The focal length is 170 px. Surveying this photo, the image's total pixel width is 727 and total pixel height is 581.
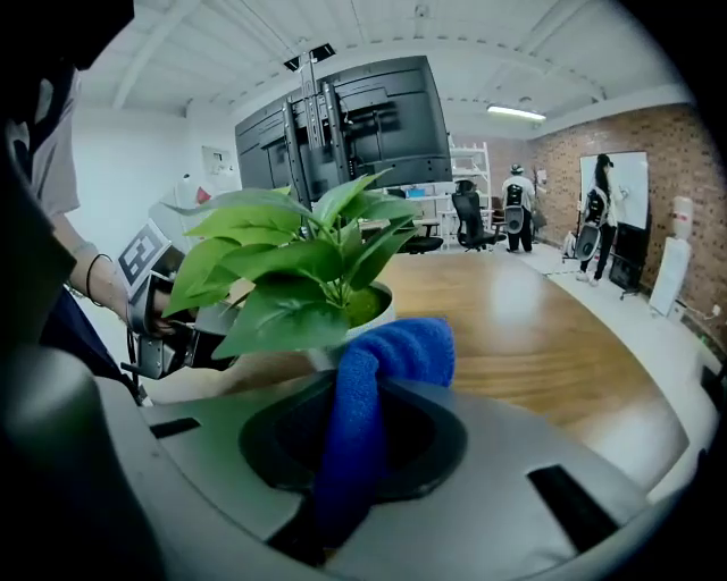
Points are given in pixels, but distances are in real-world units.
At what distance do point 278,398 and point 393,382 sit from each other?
0.190 ft

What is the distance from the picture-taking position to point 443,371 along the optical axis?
0.343 feet

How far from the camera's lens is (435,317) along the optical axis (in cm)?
23.5

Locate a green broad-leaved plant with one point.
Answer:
[294, 255]

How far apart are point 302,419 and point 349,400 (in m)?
0.03

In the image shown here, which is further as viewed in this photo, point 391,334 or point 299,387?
point 391,334

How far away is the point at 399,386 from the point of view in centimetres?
8.1

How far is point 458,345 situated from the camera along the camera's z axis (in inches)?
6.99

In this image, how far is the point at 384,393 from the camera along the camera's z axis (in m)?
0.08

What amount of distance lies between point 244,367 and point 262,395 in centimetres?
18.1

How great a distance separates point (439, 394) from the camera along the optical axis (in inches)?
2.78

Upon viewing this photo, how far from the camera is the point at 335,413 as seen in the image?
8.0 cm

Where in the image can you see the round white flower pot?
(379, 304)

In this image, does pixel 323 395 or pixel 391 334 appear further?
pixel 391 334

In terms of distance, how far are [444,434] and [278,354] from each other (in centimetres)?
22.5

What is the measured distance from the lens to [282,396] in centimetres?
6.7

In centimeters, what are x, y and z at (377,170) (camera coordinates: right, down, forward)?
(6.8, -51.4, 65.5)

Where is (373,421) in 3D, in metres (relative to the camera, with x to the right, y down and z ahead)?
(0.006, 0.069, 0.076)

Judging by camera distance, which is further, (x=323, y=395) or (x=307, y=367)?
(x=307, y=367)

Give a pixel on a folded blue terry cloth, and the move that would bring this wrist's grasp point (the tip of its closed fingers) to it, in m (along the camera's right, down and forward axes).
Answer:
[386, 356], offset (0.022, -0.012, -0.008)
